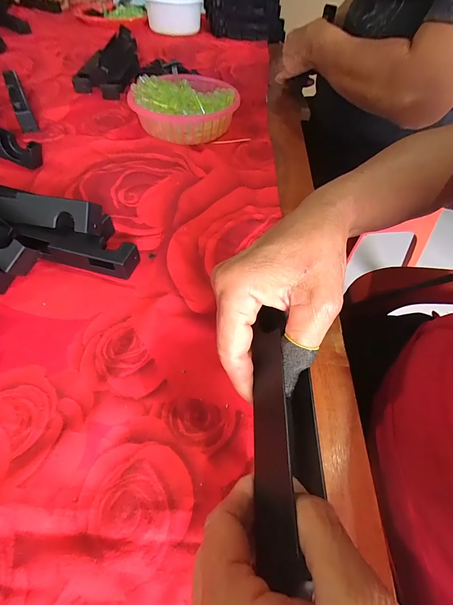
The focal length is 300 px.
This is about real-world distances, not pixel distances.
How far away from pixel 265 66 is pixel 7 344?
0.763m

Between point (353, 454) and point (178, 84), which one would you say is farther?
point (178, 84)

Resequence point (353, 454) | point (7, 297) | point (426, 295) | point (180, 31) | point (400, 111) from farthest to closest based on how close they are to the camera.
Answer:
point (180, 31), point (400, 111), point (426, 295), point (7, 297), point (353, 454)

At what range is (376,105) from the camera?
44.2 centimetres

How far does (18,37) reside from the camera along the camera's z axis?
0.699 metres

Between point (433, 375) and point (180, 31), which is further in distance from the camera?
point (180, 31)

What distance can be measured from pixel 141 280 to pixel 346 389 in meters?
0.212

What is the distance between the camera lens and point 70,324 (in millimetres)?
265

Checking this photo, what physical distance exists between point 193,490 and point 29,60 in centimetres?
87.7

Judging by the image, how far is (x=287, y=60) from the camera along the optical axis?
557 mm

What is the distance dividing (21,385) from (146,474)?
4.78 inches

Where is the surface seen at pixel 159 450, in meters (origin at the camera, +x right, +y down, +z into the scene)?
(-0.046, 0.102, 0.204)

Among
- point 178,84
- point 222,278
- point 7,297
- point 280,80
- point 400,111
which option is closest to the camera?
point 222,278

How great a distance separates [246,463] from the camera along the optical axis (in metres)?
0.202

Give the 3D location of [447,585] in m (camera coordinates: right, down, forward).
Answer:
(0.128, 0.164, 0.171)

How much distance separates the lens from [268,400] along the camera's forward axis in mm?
188

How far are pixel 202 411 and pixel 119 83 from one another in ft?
2.037

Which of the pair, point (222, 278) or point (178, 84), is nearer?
point (222, 278)

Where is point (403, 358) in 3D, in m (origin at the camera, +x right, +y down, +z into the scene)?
(0.152, 0.049, 0.259)

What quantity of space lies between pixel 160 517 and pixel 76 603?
55 millimetres

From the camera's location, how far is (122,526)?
0.175 metres

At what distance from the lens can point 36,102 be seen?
1.717ft

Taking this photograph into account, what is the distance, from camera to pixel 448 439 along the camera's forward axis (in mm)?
196
